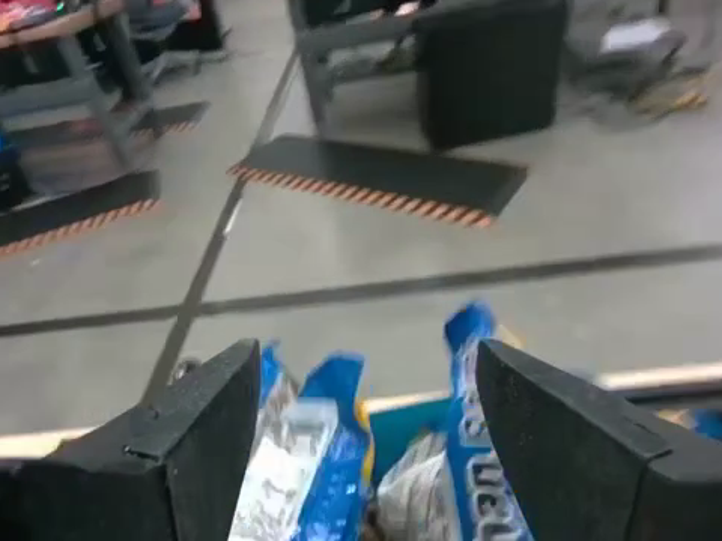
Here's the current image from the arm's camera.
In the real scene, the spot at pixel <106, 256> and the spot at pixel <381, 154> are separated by 136.4 cm, point to point.
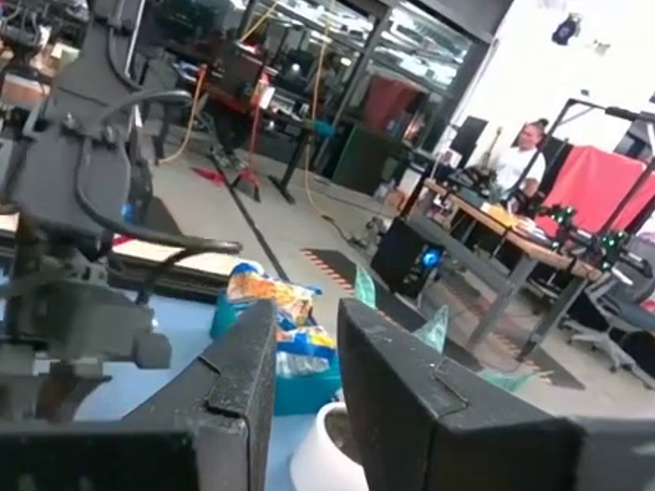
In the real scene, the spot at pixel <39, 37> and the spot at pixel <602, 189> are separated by 355.9 cm, point to point.
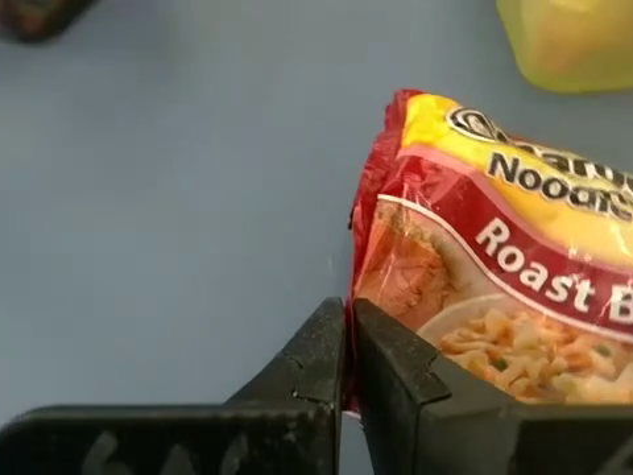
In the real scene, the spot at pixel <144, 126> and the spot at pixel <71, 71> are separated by 7.6 cm, point to point.
